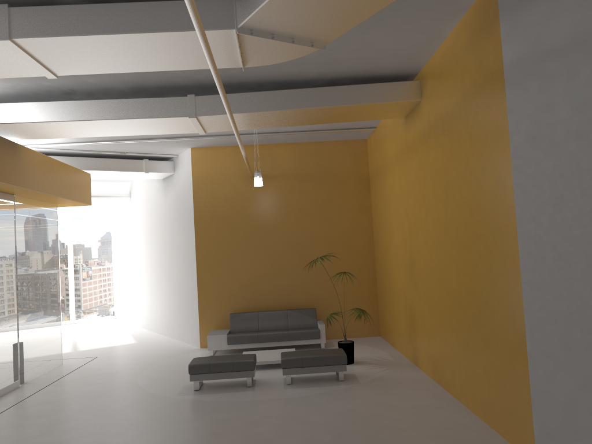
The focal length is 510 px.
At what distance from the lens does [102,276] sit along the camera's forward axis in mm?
18084

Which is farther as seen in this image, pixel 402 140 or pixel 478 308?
pixel 402 140

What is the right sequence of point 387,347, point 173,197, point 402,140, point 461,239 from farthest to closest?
point 173,197
point 387,347
point 402,140
point 461,239

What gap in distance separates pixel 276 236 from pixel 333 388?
475 cm

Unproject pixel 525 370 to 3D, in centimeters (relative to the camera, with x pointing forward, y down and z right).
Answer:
(468, 136, 209)

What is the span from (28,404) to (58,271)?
3.53 meters

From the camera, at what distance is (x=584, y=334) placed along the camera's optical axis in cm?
418

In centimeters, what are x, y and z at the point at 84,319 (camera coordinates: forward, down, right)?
(1763, 337, -726)

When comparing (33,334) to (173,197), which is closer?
(33,334)

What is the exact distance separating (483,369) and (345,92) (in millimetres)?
4113

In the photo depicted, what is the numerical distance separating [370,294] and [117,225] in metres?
10.1

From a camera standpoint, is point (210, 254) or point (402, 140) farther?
point (210, 254)

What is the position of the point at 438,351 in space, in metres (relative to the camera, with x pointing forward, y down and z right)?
(7.27, 1.84, 2.02)

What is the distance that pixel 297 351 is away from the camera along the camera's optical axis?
8.19 metres

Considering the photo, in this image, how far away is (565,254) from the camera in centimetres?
430

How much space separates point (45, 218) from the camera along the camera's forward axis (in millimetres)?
10062

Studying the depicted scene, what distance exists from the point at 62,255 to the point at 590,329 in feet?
55.3

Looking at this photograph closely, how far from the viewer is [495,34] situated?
16.1 feet

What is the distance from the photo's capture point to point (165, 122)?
7.53 m

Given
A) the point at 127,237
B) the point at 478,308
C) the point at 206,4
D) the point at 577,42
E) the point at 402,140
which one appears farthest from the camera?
the point at 127,237

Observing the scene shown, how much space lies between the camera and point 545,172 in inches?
175

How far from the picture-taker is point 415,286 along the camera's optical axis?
27.2ft

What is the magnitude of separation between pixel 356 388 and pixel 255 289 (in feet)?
15.1
